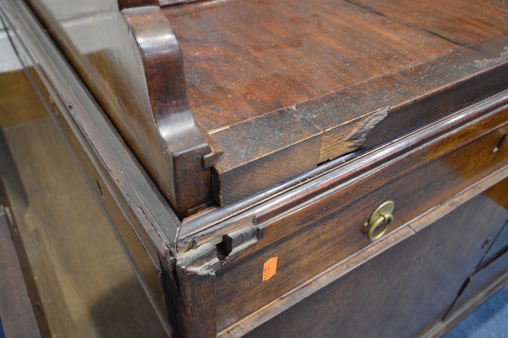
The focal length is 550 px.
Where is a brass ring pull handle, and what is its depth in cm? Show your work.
Position in the image: (380, 220)
Endpoints: (370, 241), (390, 200)
Apparent span = sqrt((390 - 370)^2 + (241 - 200)^2) = 46 px
Actual span ≈ 4.3 cm
Depth = focal length * actual span / apparent span = 550 * 4.3 / 46 = 51.4 cm
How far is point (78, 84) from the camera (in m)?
0.524
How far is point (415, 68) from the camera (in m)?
0.486
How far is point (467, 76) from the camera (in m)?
0.480
